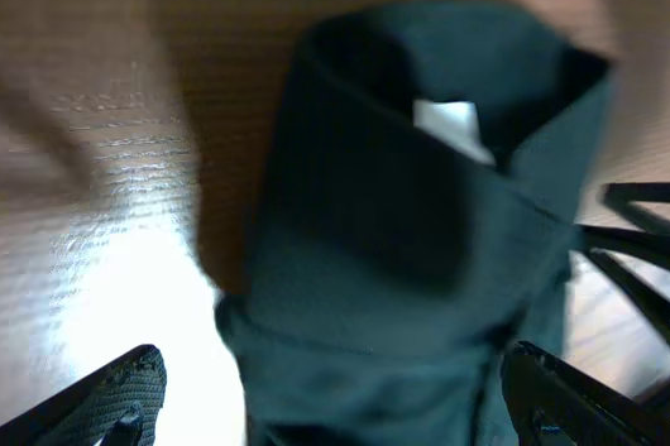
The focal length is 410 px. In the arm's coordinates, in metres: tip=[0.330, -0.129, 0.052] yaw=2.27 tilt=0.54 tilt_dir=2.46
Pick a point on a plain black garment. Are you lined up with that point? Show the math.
Plain black garment: pixel (336, 321)
Going straight down, the gripper lands at: (272, 293)
Offset right in the image ≈ 0.017 m
Offset up in the image ≈ -0.009 m
Image right, in the arm's axes = (cos(yaw), sin(yaw)) = (cos(2.27), sin(2.27)) = (-0.644, 0.765)
Image up, in the arm's axes = (-sin(yaw), cos(yaw)) = (-0.765, -0.644)
Move = offset right · image right + offset up · image up = 0.017 · (-0.644, 0.765) + (-0.009) · (-0.765, -0.644) = (-0.004, 0.019) m
New position = tip + move = (0.330, -0.129) + (-0.004, 0.019) = (0.326, -0.110) m
Length of the move = √((-0.004)² + 0.019²) = 0.019 m
Lined up (within 0.02 m)? 0.019 < 0.02, so yes
